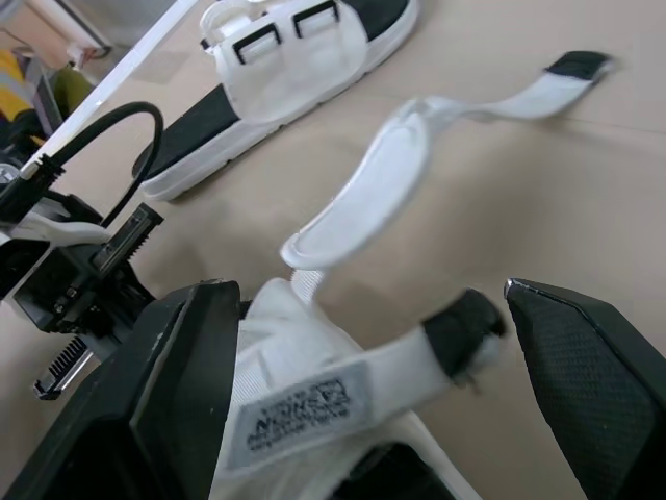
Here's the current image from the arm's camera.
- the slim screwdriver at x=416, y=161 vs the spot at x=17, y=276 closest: Slim screwdriver not found.
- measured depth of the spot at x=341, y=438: 4.1 inches.
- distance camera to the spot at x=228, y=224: 11.2 inches.
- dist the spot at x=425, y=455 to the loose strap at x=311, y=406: 1.5 inches.
